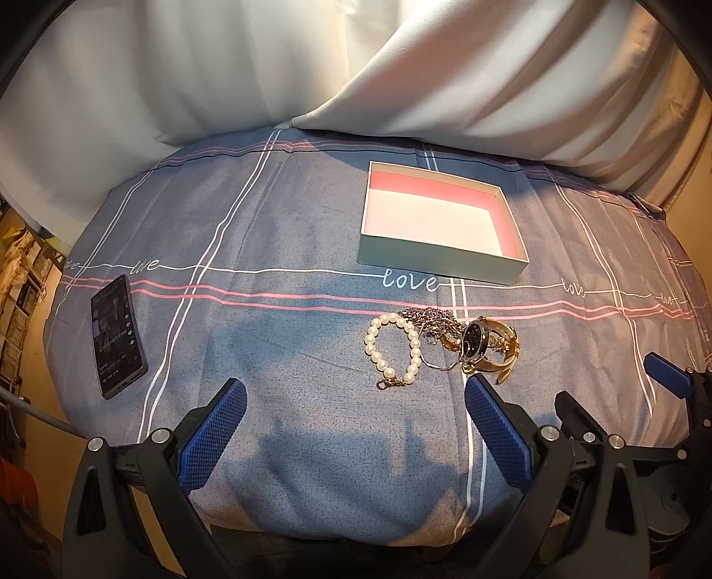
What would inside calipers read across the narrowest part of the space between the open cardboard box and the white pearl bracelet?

5.8 centimetres

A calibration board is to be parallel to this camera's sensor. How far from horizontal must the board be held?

36°

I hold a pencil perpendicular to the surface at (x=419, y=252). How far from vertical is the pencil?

89°

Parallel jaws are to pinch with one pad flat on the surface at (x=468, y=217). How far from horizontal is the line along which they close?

86°

